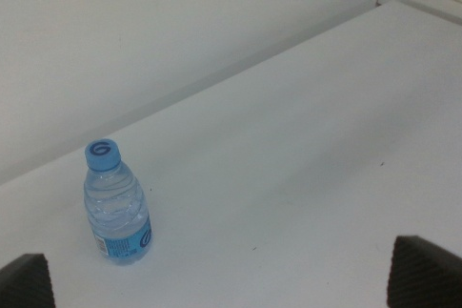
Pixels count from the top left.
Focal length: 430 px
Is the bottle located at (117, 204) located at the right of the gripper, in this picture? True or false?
False.
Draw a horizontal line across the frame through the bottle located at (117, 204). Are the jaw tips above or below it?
Below.
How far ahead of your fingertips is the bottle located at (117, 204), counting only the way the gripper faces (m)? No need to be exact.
0.29 m.
